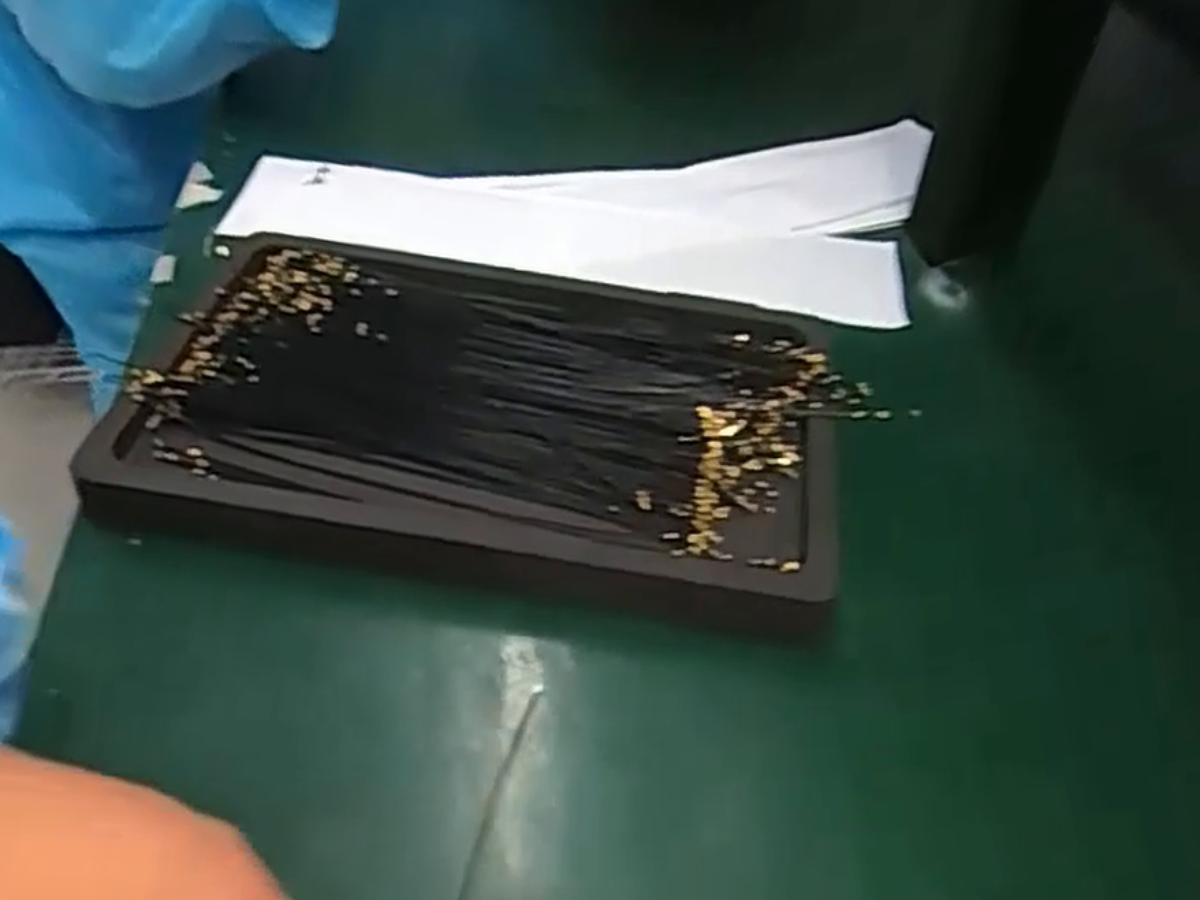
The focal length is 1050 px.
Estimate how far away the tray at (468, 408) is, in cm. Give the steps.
Opposite edges: (79, 445), (836, 568)
Real size ≈ 28.2 cm
Apparent size = √((836 - 79)² + (568 - 445)²) = 767 px
Depth = focal length · real size / apparent size = 1050 · 28.2 / 767 = 38.6 cm
